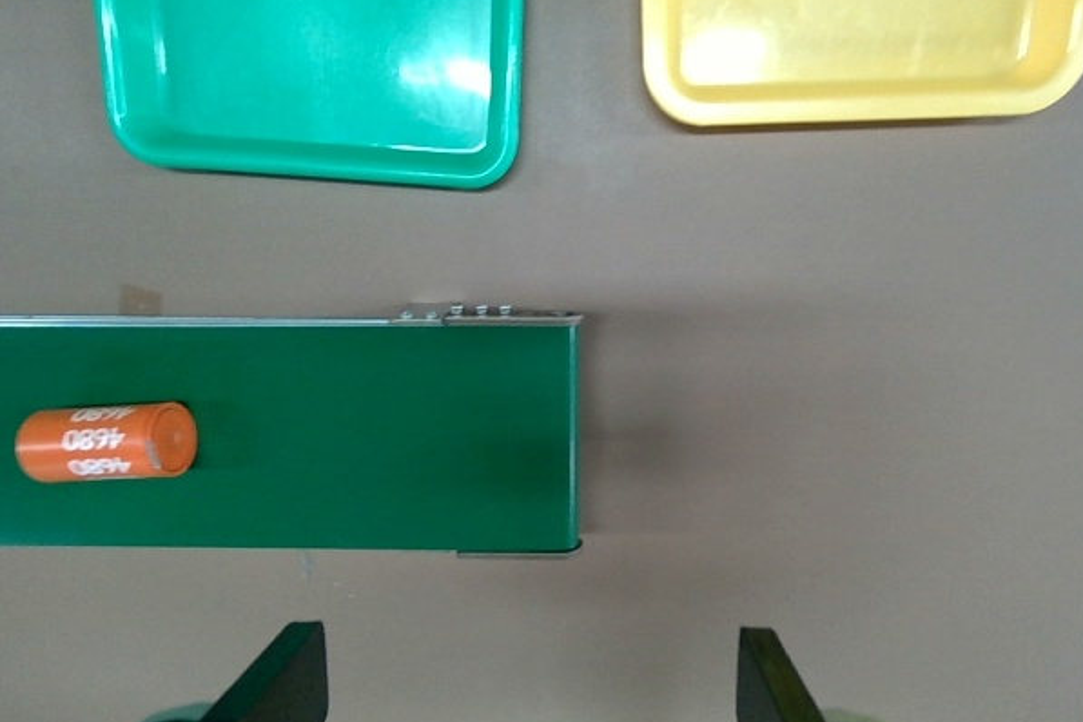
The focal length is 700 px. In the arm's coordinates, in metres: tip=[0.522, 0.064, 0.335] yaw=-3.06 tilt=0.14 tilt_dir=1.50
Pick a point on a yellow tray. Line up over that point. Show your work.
Yellow tray: pixel (871, 33)
Where the gripper would land: (571, 374)
Gap right in the image ~ 0.188 m
Gap up in the image ~ 0.202 m
Image right, in the arm's axes = (cos(yaw), sin(yaw)) = (cos(-3.06), sin(-3.06)) = (-0.997, -0.082)
Image up, in the arm's axes = (-sin(yaw), cos(yaw)) = (0.082, -0.997)
Move = gap right * image right + gap up * image up = 0.188 * (-0.997, -0.082) + 0.202 * (0.082, -0.997) = (-0.171, -0.217) m
Goal = tip + move = (0.522, 0.064) + (-0.171, -0.217) = (0.351, -0.153) m
Length of the move = sqrt((-0.171)**2 + (-0.217)**2) = 0.276 m
Lined up already (within 0.02 m)? 0.276 >= 0.02, so no
